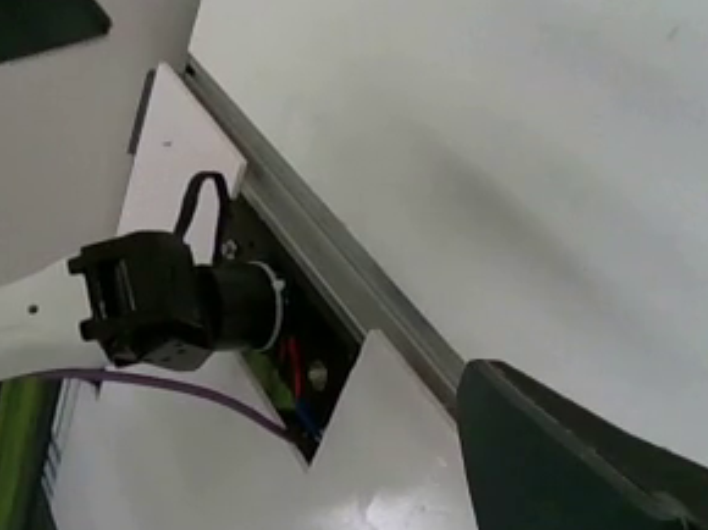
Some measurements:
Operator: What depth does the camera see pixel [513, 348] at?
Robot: 517 mm
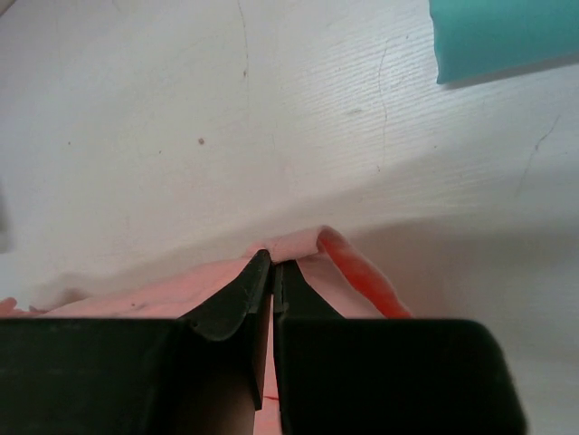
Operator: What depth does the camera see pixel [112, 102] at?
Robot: 372 mm
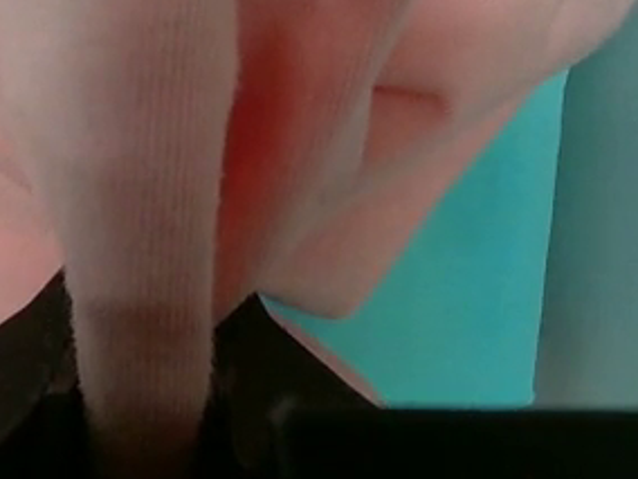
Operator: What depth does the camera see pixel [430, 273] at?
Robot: 250 mm
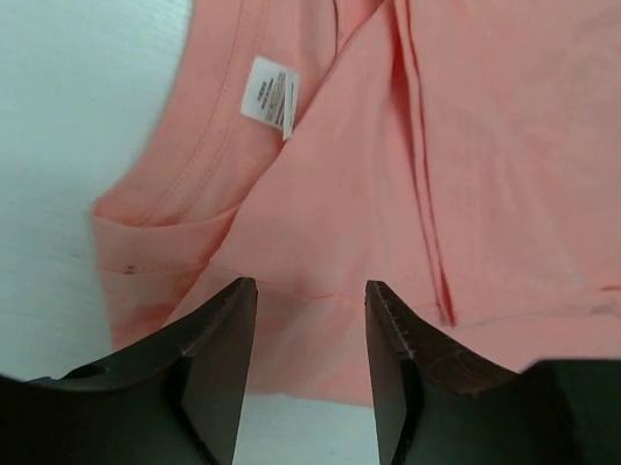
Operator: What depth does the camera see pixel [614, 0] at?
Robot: 219 mm
